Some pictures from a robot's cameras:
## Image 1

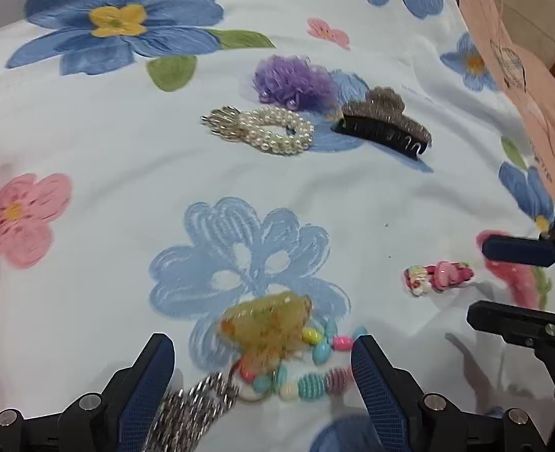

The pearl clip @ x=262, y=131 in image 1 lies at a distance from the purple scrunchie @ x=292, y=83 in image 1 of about 7.3 centimeters.
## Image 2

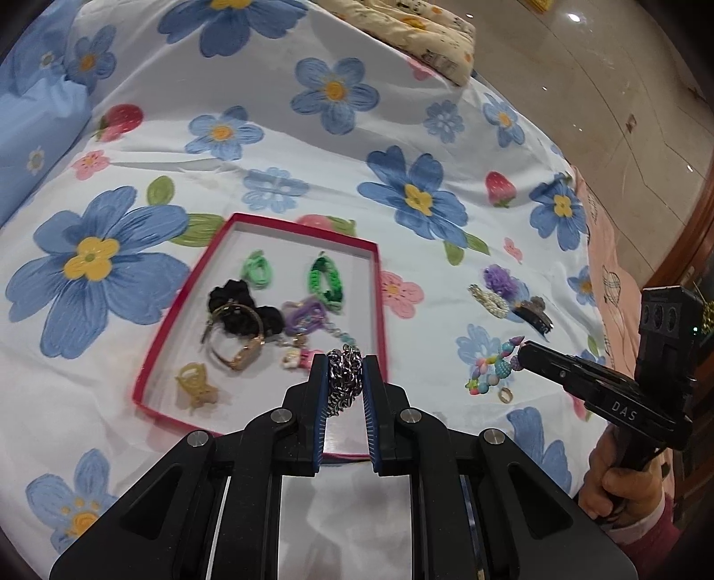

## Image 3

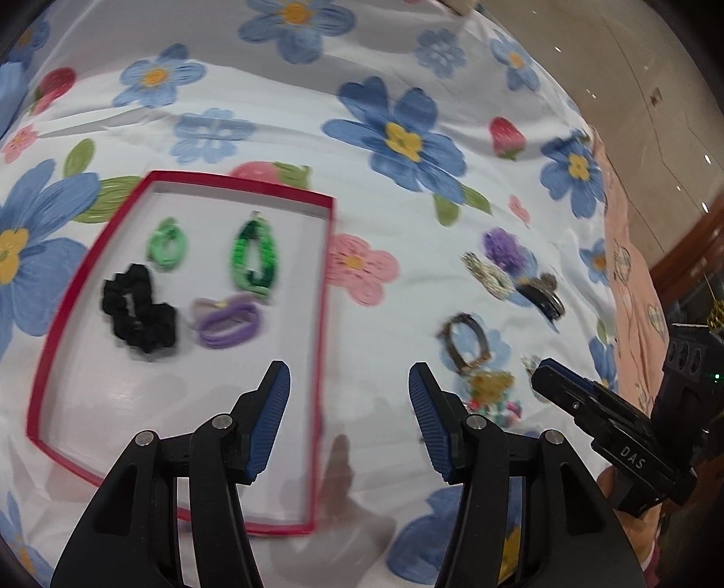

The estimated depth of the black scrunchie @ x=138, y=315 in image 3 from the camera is 15.8 centimeters.
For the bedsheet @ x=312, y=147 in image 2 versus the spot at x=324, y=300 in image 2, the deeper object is the bedsheet @ x=312, y=147 in image 2.
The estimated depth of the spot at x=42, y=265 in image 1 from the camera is 14.5 centimeters.
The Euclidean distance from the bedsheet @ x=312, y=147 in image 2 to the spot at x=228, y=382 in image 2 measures 45.7 centimeters.
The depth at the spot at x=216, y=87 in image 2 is 36.5 centimeters.
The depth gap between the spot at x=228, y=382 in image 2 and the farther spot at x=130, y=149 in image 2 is 11.3 centimeters.
